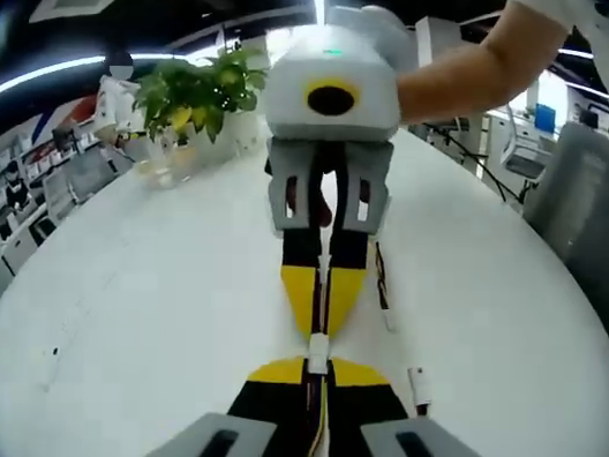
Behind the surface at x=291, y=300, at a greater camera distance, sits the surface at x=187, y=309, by 47 mm.
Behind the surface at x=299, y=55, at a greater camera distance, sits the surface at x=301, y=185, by 56 mm.
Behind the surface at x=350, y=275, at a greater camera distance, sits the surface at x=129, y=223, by 236 mm.
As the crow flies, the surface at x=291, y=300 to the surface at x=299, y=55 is 135 mm.
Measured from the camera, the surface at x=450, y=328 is 140 mm away.
